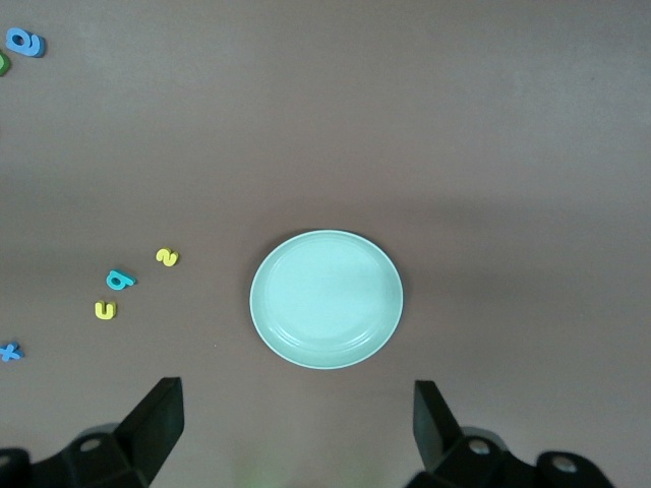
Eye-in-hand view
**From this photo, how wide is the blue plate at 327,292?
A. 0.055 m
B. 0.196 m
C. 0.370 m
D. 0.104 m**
B

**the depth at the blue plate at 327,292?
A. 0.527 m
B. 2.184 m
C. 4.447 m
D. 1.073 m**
A

